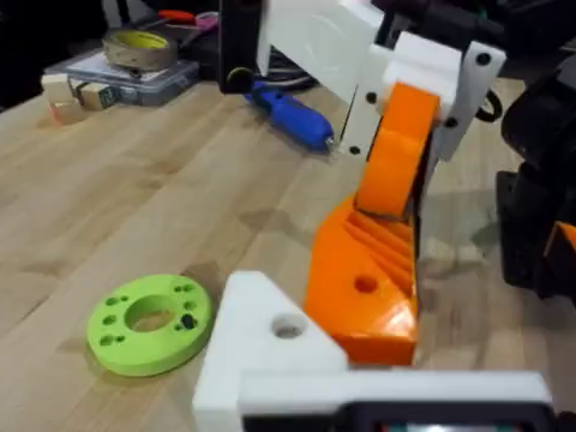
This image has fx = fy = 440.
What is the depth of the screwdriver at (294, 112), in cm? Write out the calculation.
Actual size ≈ 4.4 cm
Opposite edges: (282, 129), (301, 103)
Size in pixels = sqrt((301 - 282)^2 + (129 - 103)^2) = 32 px
Depth = focal length * actual size / size in pixels = 440 * 4.4 / 32 = 60.5 cm
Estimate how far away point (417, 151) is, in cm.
17.0
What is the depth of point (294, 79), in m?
0.731
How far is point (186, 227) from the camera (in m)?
0.446
